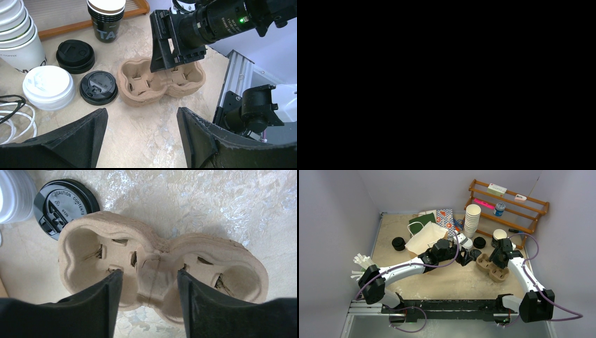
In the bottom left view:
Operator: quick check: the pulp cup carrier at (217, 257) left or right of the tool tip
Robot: right
